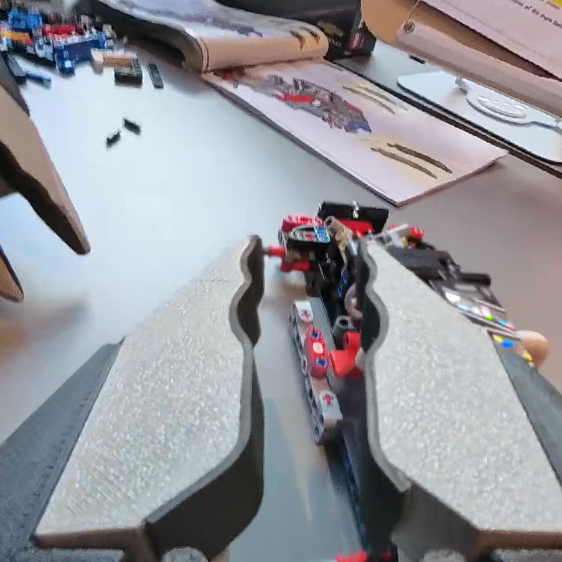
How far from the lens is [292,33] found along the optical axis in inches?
21.99

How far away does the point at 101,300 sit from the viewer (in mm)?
244

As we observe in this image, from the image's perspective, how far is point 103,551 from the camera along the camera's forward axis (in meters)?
0.06

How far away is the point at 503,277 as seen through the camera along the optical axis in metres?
0.33

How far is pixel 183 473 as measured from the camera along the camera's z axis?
7.0 cm

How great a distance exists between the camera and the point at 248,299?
0.364ft

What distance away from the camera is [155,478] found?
0.07m

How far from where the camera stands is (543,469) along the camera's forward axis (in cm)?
6.9

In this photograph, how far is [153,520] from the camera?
0.06 meters
